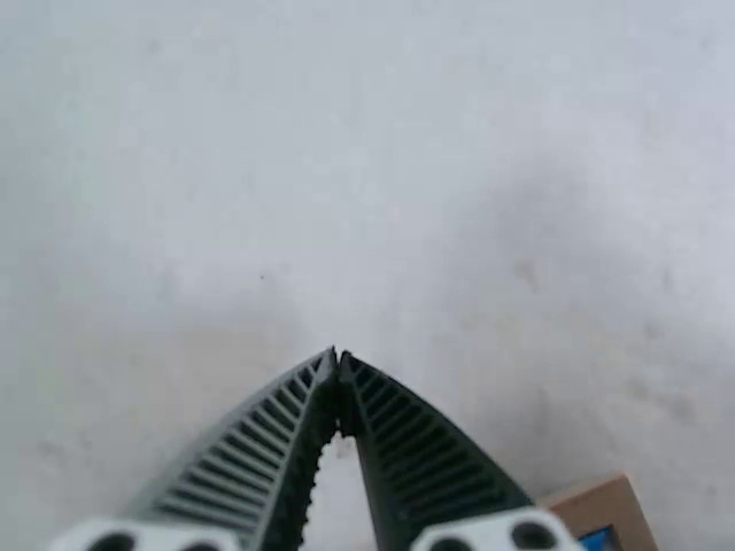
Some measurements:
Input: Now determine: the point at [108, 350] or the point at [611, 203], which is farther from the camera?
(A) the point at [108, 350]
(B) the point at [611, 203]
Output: B
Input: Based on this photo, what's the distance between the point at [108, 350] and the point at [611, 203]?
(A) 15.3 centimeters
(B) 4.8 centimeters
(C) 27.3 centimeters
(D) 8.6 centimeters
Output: A
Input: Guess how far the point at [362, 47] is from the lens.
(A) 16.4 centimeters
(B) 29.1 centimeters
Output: A
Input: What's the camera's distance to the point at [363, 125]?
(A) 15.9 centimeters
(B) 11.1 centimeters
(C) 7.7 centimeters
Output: A
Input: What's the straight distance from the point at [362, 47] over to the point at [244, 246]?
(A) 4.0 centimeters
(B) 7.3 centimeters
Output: B
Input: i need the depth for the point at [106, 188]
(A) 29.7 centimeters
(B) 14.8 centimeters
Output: B
